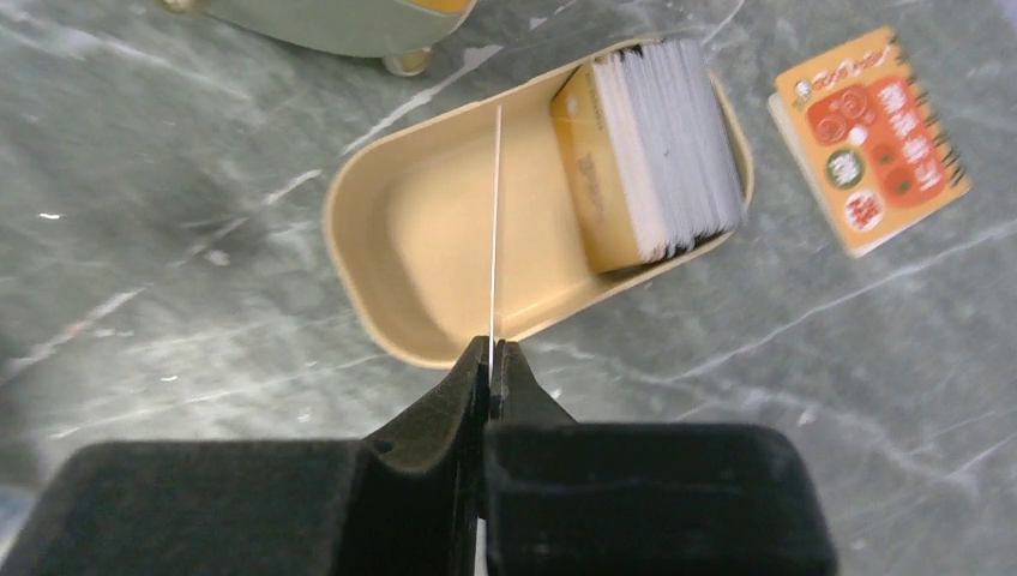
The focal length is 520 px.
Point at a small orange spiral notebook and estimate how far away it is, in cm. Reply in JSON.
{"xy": [866, 137], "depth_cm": 28.5}
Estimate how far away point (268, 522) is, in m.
0.03
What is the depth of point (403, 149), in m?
0.23
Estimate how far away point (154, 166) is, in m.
0.25
